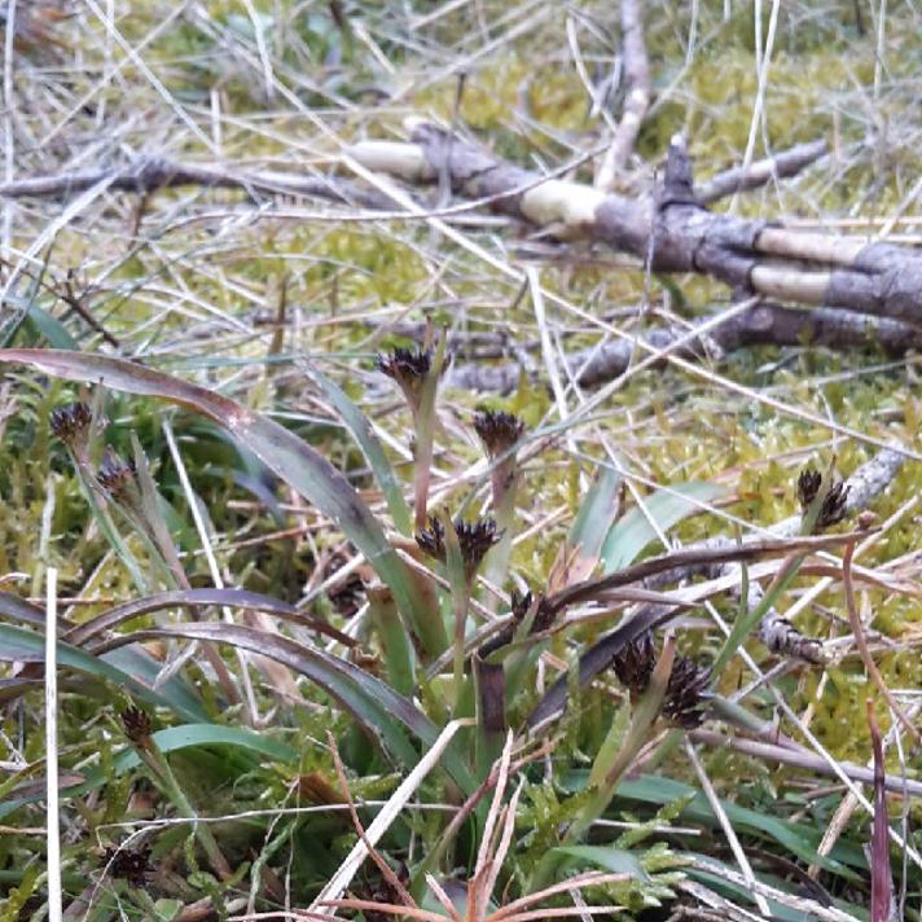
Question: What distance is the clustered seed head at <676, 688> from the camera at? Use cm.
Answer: That's 26.3 cm.

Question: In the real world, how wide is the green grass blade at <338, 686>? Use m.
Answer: Looks like 0.006 m.

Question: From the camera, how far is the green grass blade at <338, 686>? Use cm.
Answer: Estimated at 28.7 cm.

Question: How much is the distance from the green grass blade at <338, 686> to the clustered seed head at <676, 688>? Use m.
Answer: Estimated: 0.062 m.

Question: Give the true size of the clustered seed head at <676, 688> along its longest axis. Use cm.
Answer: It's 1.7 cm long.

